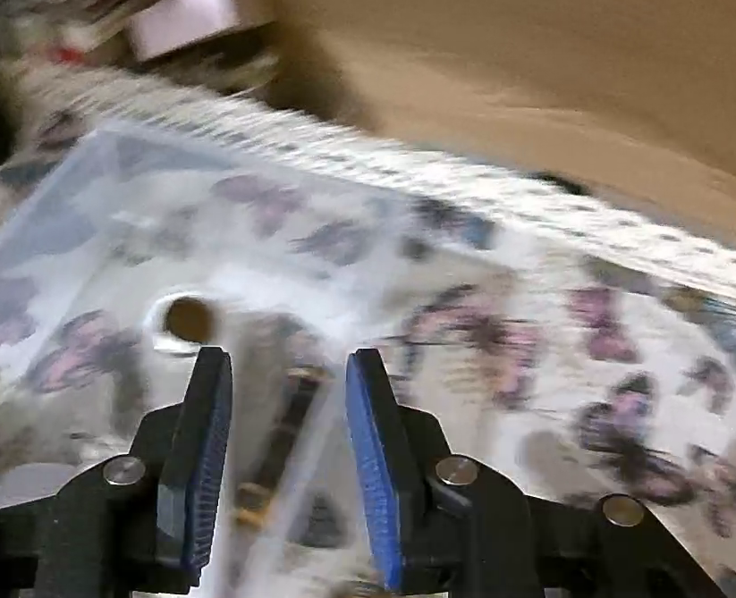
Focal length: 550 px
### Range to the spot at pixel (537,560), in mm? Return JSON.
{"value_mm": 69}

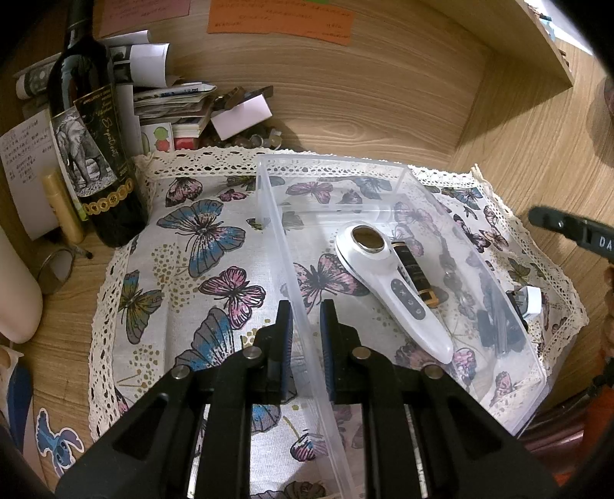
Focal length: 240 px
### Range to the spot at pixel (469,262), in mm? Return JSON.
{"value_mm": 169}

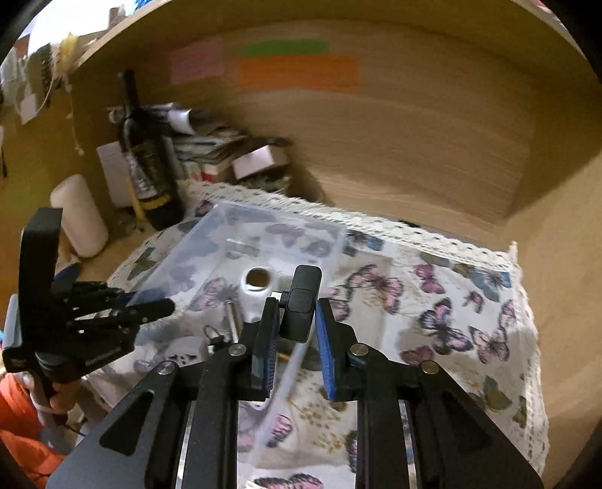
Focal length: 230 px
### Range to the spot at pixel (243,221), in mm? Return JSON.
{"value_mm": 295}

